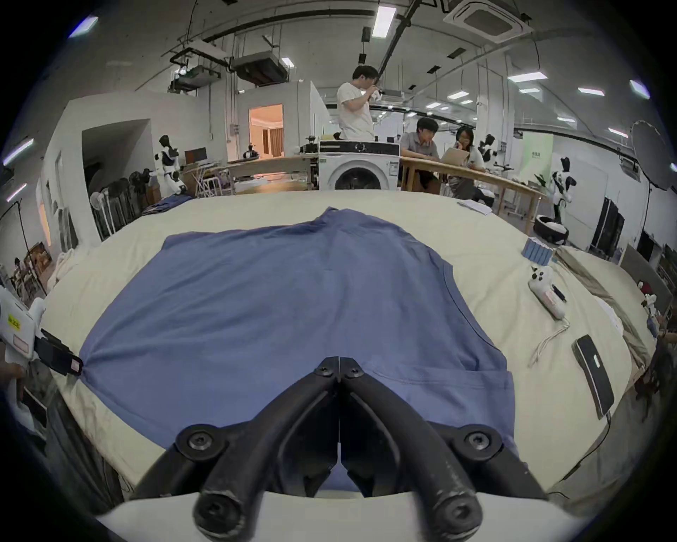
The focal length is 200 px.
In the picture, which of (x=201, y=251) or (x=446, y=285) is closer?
(x=446, y=285)

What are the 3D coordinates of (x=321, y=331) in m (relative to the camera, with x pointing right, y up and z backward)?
(-0.021, -0.072, -0.233)

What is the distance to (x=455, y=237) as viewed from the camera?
1.553 feet

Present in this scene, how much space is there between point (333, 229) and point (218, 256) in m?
0.249

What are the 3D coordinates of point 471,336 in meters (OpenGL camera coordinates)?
(0.164, -0.080, -0.203)

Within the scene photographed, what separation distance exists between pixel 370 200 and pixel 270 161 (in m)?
1.026

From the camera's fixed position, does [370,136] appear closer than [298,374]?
No

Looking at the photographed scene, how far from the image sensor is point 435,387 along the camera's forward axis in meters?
0.167

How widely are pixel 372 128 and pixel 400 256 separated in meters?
1.820

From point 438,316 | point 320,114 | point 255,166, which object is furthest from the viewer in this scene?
point 320,114

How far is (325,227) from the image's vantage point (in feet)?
1.411

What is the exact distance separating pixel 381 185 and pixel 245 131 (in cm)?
596.9

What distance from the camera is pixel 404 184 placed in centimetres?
143.4

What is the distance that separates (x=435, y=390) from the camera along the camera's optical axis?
0.164 m

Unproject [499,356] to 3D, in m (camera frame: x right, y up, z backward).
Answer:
(0.181, -0.096, -0.164)

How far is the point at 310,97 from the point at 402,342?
6682 mm

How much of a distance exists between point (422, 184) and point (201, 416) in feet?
7.993

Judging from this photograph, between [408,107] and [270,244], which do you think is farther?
[408,107]

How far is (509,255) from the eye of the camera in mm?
406

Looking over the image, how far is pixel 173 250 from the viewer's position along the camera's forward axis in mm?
392

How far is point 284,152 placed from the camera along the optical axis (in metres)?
5.321

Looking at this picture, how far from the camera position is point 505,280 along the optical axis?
316 mm

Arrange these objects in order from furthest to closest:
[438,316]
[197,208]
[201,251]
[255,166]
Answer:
1. [255,166]
2. [197,208]
3. [201,251]
4. [438,316]
